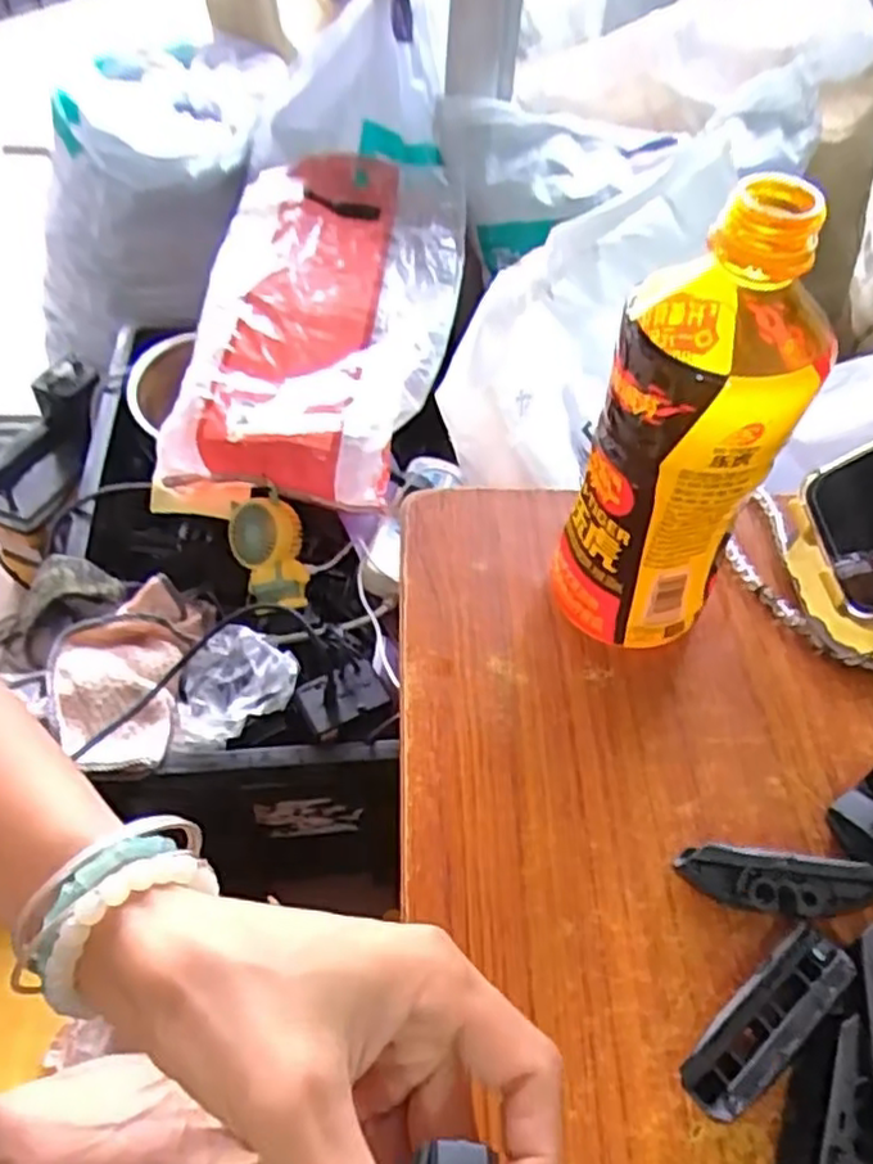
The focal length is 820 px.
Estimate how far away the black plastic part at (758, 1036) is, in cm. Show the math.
Opposite edges: (835, 943), (698, 1105)
Real size ≈ 7.0 cm
Size in the image = sqrt((835 - 698)^2 + (1105 - 943)^2) = 212 px
Depth = focal length * real size / size in the image = 820 * 7.0 / 212 = 27.1 cm
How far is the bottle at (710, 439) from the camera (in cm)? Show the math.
Opposite edges: (813, 184), (575, 628)
Real size ≈ 19.6 cm
Size in the image = sqrt((813 - 575)^2 + (628 - 184)^2) = 504 px
Depth = focal length * real size / size in the image = 820 * 19.6 / 504 = 31.9 cm
